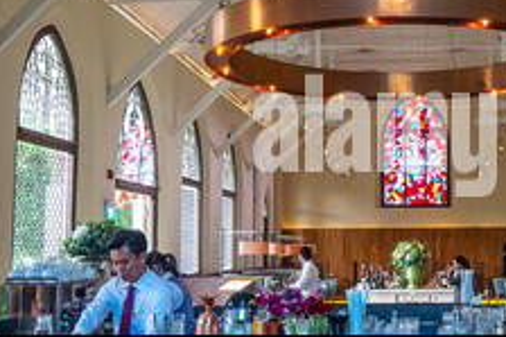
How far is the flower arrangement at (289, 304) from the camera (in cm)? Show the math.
Edges: (257, 306), (330, 302)
True size ≈ 30.1 cm
Size in the image = √((330 − 257)² + (306 − 302)²) = 73 px
Focal length ≈ 820 px
Depth = focal length × true size ÷ size in the image = 820 × 30.1 ÷ 73 = 338.1 cm
